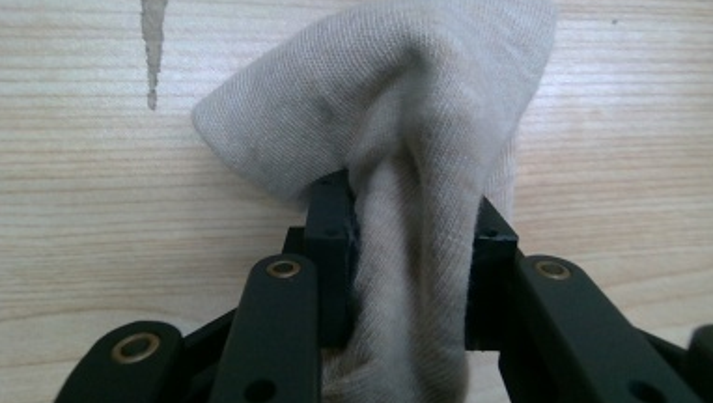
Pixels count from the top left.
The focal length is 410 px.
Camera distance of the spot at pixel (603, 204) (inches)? 4.8 inches
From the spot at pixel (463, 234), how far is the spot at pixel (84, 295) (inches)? 3.9 inches
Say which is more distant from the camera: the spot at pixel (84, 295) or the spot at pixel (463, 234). The spot at pixel (84, 295)
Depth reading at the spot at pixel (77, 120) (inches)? 4.0 inches
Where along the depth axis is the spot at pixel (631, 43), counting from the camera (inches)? 4.7 inches
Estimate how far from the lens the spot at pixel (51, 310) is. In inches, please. 4.1 inches
